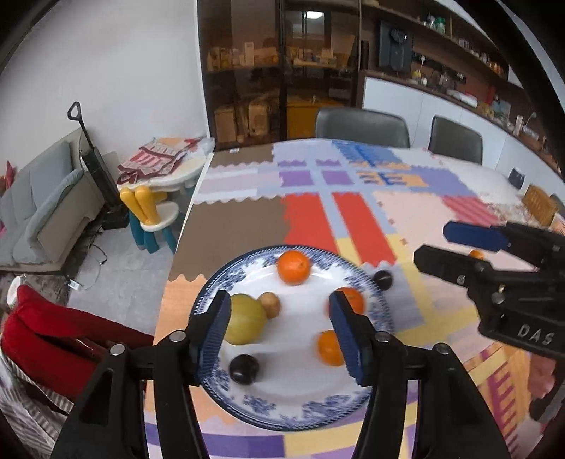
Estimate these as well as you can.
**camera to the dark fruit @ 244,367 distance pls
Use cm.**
Its depth is about 16.4 cm.

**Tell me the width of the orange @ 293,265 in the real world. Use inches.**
About 1.5 in, judging by the image.

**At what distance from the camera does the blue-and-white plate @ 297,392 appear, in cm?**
I'd say 16.6 cm.

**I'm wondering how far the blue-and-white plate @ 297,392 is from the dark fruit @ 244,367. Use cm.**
5.7 cm

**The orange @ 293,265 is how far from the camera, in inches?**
About 9.3 in.

